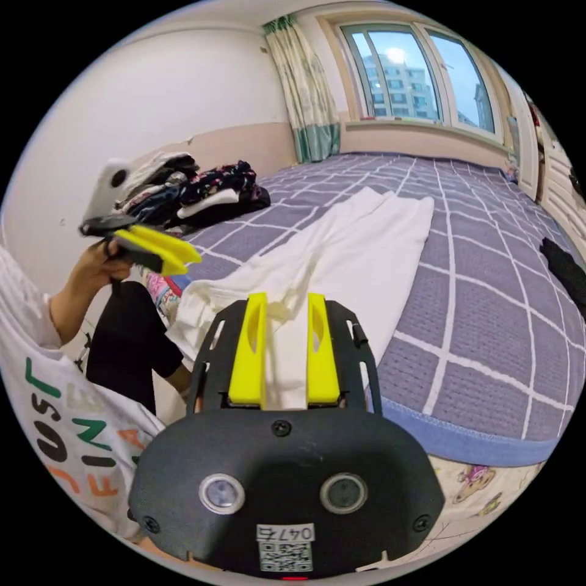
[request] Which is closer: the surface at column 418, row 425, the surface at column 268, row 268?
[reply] surface at column 418, row 425
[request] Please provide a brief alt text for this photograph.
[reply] Gripper handling white garment on bed
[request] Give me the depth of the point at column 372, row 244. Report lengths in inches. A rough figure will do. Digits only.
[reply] 15
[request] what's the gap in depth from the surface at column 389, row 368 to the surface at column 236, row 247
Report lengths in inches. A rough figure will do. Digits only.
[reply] 13
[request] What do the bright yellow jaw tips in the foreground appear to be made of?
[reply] They appear to be made of plastic.
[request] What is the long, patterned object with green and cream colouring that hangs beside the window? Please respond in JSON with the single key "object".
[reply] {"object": "curtain"}
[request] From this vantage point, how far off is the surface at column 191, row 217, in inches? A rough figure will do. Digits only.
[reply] 29
